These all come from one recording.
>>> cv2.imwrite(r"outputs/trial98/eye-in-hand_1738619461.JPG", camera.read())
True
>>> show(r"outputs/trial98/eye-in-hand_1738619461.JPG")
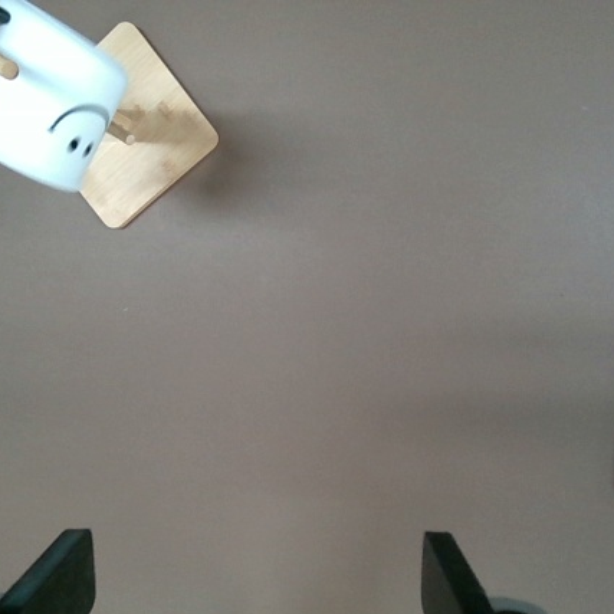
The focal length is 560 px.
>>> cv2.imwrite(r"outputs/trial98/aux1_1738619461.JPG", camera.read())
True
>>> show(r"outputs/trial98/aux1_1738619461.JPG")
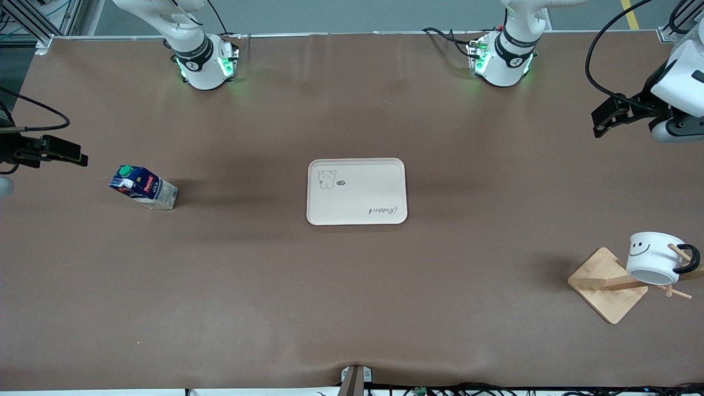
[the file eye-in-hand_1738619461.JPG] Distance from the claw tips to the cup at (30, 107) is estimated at 30.3 centimetres.
